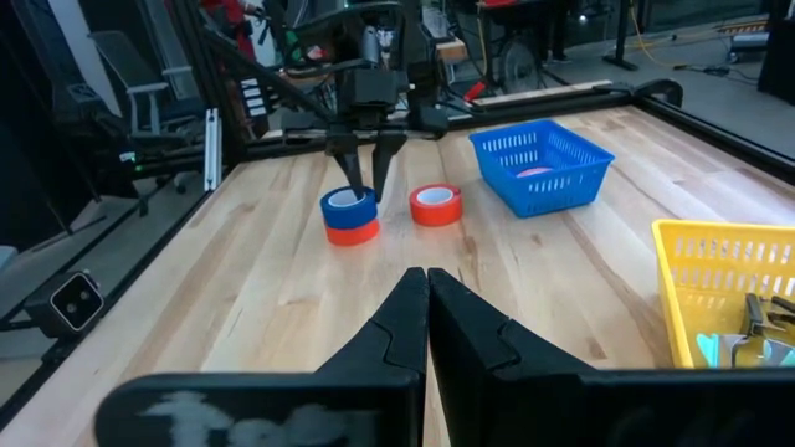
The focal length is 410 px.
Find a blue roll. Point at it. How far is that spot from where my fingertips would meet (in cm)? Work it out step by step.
Where the fingertips would meet: at (435, 291), depth ≈ 10.9 cm
Blue roll: at (349, 211), depth ≈ 42.6 cm
Ahead = object depth - fingertip depth = 42.6 - 10.9 = 31.7 cm
Right of the fingertips ≈ -5.9 cm
Down from the fingertips ≈ -3.0 cm
Total distance = sqrt(ahead^2 + right^2 + down^2) = sqrt(31.7^2 + (-5.9)^2 + (-3.0)^2) = 32.4 cm
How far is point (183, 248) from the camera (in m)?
0.508
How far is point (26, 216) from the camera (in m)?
2.560
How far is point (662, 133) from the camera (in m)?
0.581
